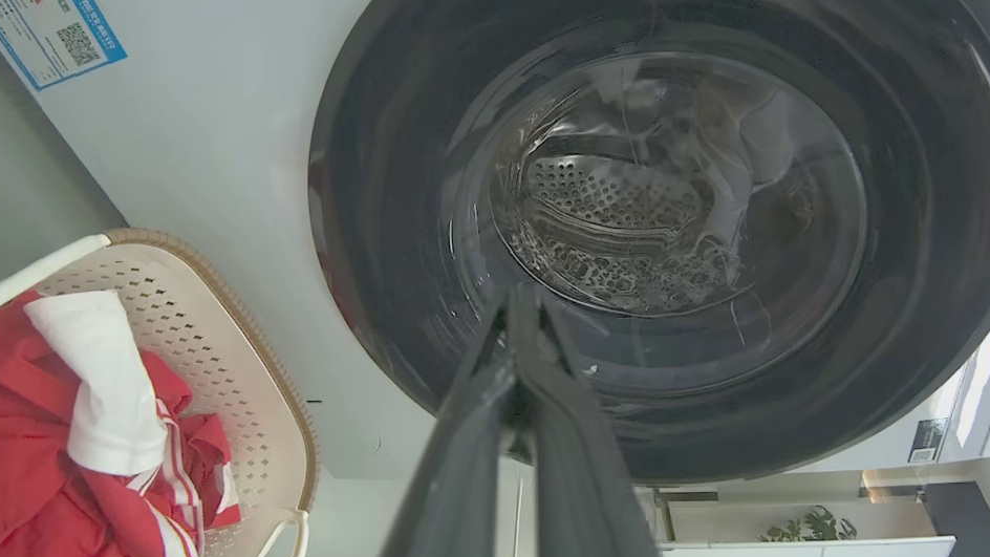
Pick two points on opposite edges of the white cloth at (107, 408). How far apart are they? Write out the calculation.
True span ≈ 13.6 cm
Endpoints: (73, 294), (128, 475)
Span in the image = √((128 - 73)² + (475 - 294)²) = 189 px
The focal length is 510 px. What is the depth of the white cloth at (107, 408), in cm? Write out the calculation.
Distance = focal length · true span / span in the image = 510 · 13.6 / 189 = 36.7 cm
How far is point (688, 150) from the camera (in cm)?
37.1
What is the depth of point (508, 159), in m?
0.387
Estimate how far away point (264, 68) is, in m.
0.353
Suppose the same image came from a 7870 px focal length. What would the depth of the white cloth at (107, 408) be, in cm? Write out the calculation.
Distance = focal length · true span / span in the image = 7870 · 13.6 / 189 = 566.3 cm
